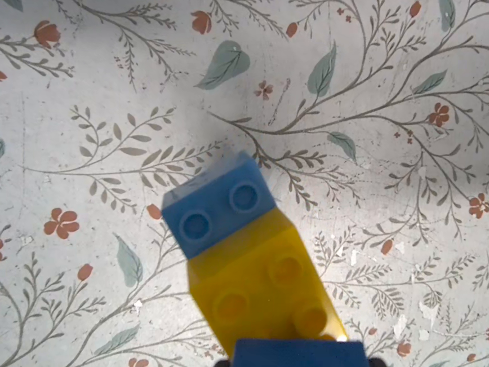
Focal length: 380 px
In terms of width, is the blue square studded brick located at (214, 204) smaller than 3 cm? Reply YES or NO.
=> YES
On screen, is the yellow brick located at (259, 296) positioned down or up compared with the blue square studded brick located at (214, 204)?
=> down
